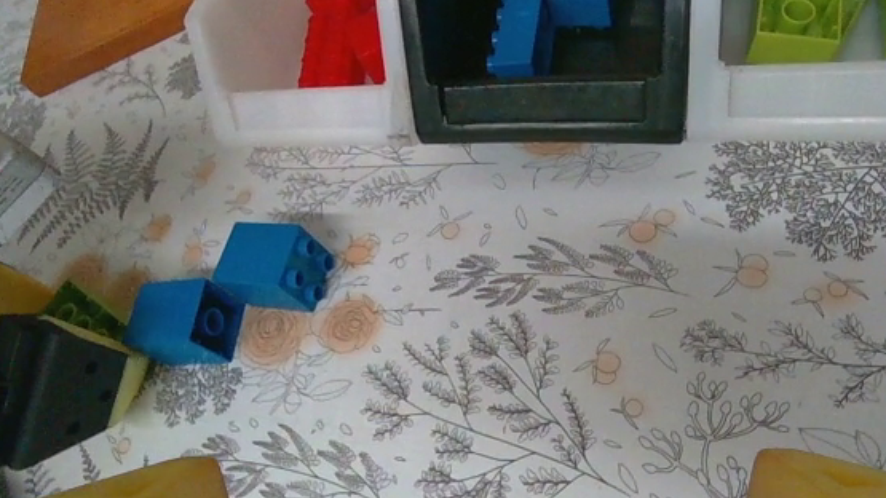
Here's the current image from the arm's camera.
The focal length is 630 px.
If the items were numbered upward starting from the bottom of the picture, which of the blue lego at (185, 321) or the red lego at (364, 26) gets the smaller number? the blue lego
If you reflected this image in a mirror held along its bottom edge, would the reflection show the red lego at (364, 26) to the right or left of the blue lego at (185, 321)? right
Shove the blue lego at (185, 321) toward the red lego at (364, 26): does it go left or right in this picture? right
